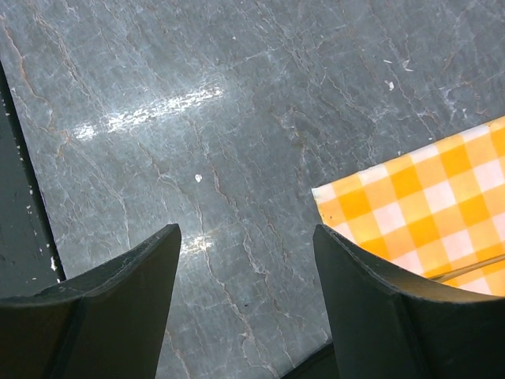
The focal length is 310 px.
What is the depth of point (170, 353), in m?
0.298
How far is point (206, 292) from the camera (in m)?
0.296
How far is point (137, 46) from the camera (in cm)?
28.9
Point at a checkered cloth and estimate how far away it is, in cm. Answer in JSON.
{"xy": [424, 209], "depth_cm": 28.9}
